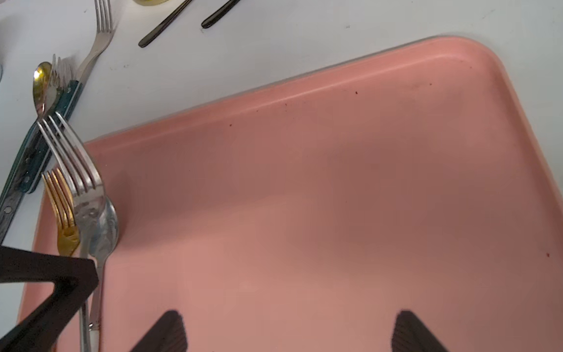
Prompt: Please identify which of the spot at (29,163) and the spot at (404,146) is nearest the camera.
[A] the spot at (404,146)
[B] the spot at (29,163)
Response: A

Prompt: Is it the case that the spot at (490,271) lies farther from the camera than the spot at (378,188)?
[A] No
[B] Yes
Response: A

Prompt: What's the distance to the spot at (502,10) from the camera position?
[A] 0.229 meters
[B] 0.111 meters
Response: A

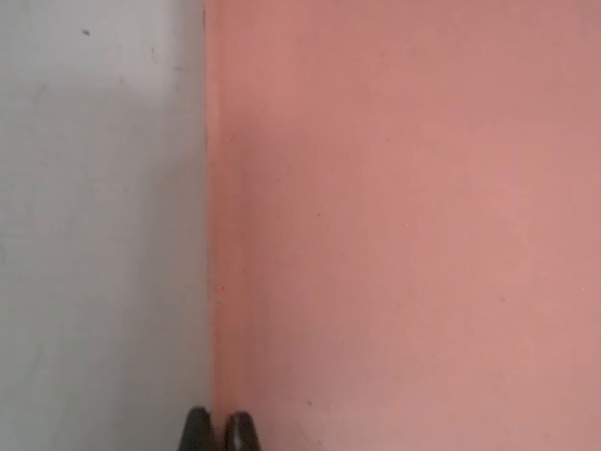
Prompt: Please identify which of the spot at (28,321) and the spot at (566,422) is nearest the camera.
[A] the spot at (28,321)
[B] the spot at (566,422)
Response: A

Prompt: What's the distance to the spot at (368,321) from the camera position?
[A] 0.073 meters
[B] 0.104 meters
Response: B

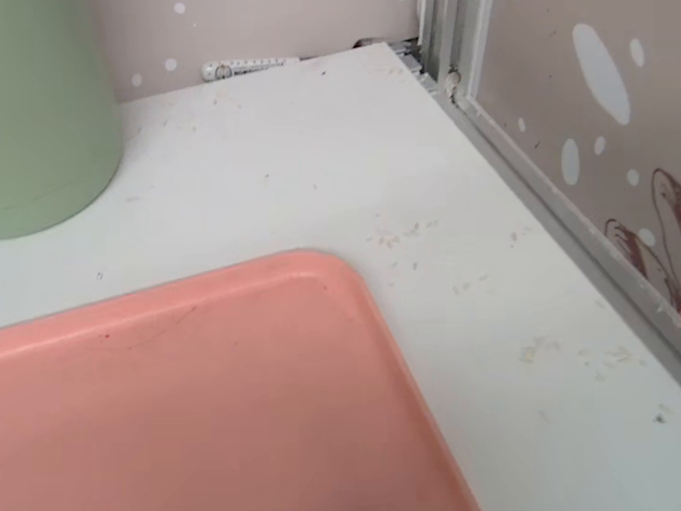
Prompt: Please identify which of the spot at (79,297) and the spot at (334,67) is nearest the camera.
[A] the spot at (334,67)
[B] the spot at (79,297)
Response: B

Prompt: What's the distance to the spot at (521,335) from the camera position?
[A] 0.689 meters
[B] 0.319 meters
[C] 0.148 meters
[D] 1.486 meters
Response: B

